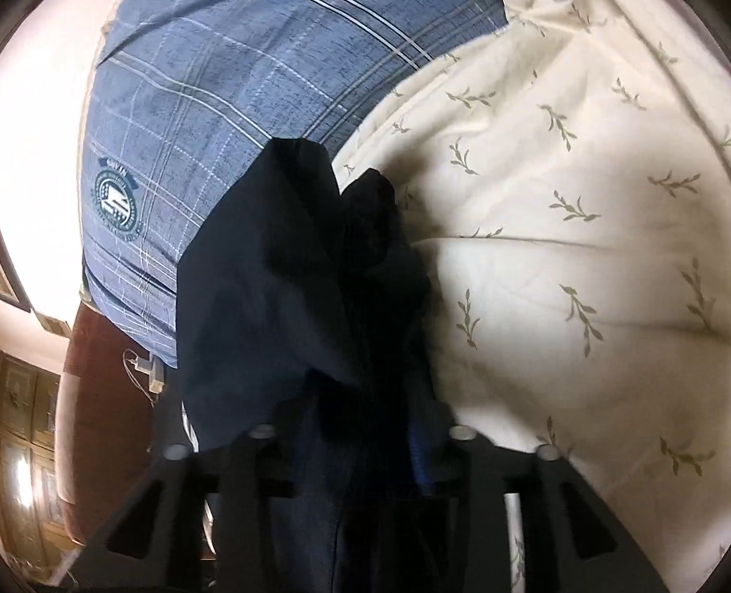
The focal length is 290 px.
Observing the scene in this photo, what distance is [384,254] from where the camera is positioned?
0.138m

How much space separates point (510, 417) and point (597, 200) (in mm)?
94

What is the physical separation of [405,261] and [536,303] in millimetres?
64

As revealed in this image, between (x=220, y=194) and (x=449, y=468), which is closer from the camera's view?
(x=449, y=468)

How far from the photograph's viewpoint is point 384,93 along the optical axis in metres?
0.213

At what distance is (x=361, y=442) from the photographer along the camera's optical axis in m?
0.112

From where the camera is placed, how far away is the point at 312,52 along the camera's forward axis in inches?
7.49

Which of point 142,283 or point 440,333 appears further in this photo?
point 142,283

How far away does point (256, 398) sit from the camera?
127mm

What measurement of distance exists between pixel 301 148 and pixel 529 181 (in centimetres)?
11.6

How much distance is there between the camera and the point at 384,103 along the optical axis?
210mm

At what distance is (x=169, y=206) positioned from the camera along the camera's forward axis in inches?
12.98

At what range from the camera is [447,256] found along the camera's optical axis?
0.145m

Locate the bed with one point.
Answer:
(580, 227)

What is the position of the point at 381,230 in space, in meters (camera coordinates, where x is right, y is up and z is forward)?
(0.008, 0.034, 0.145)

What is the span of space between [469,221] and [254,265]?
0.347ft

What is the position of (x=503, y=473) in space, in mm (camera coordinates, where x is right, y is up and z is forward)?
(39, -49, 64)
